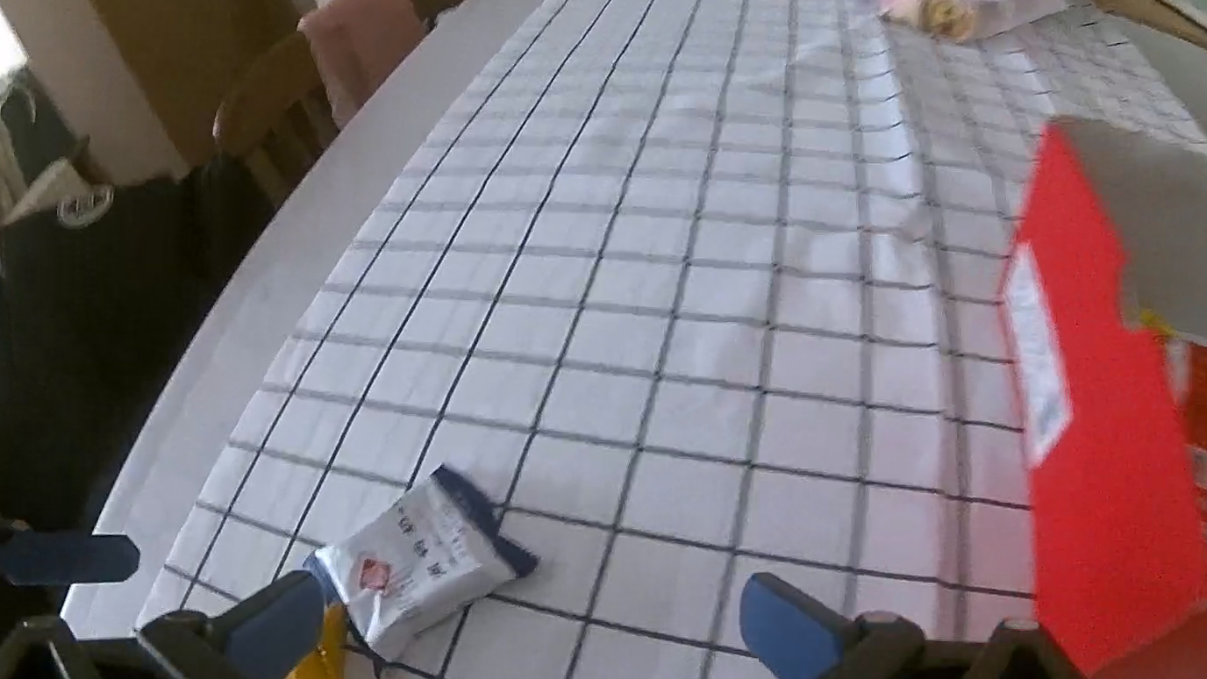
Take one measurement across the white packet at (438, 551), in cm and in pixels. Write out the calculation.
Actual size: about 6.9 cm
Edges: (347, 612), (492, 515)
Apparent size = sqrt((492 - 347)^2 + (612 - 515)^2) = 174 px
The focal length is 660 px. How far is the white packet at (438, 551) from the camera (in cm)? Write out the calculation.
Depth = focal length * actual size / apparent size = 660 * 6.9 / 174 = 26.2 cm
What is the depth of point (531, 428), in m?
0.29
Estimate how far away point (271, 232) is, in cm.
44.2
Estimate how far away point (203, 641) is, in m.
0.08
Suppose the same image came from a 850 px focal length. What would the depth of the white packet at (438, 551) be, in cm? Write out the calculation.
Depth = focal length * actual size / apparent size = 850 * 6.9 / 174 = 33.7 cm
